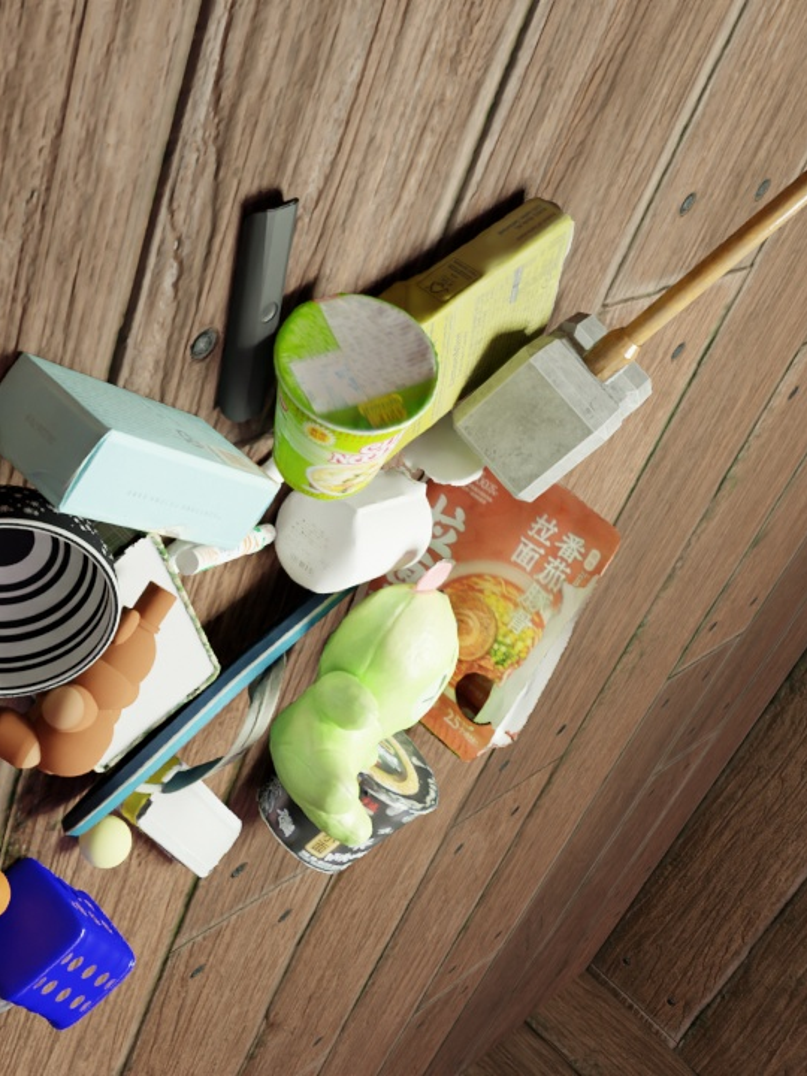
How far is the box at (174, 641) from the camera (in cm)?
86.0
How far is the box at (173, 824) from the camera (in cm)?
112.6
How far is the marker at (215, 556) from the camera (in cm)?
88.9
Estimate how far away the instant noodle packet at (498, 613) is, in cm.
108.3
